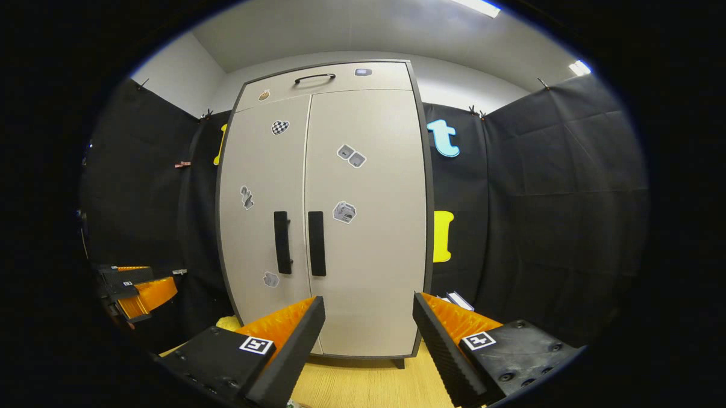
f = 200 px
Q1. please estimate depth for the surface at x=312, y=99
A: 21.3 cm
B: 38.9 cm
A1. B

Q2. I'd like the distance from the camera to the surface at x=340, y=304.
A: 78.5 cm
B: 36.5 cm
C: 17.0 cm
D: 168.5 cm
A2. B

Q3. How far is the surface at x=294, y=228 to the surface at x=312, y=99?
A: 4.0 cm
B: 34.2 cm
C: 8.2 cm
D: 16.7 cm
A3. B

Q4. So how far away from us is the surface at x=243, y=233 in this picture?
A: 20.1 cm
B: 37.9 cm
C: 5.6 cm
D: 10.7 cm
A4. B

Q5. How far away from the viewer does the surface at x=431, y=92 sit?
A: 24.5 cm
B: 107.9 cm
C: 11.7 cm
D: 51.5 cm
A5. B

